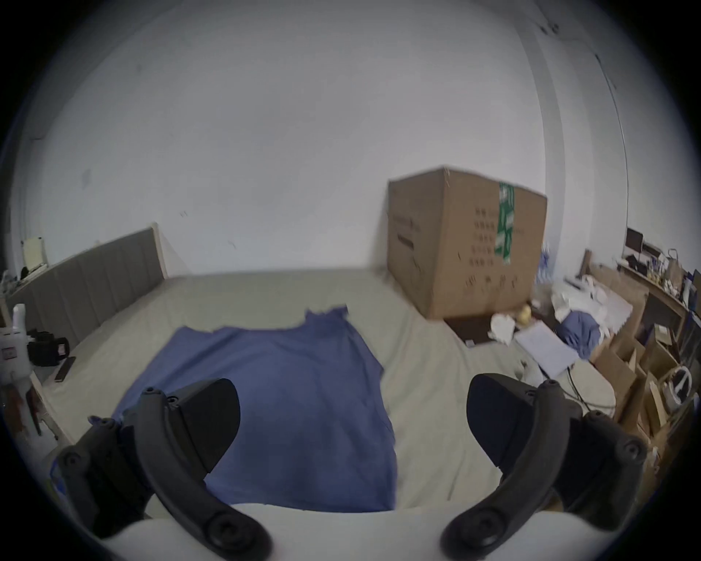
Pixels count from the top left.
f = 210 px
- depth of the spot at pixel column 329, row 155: 98 cm.
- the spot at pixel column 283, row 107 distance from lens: 83 cm.
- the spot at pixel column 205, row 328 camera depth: 59 cm.
